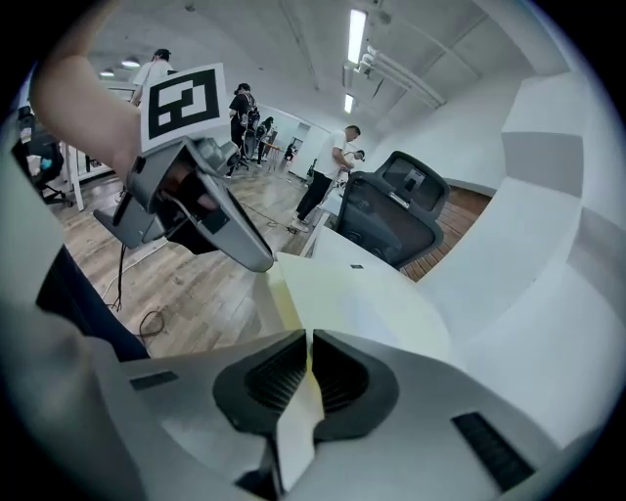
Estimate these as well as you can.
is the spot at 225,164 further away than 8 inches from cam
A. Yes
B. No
B
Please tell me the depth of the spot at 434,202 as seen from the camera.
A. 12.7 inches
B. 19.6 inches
B
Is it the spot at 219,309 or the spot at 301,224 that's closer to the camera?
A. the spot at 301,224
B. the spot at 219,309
B
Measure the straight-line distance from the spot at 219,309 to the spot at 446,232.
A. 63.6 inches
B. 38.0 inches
A
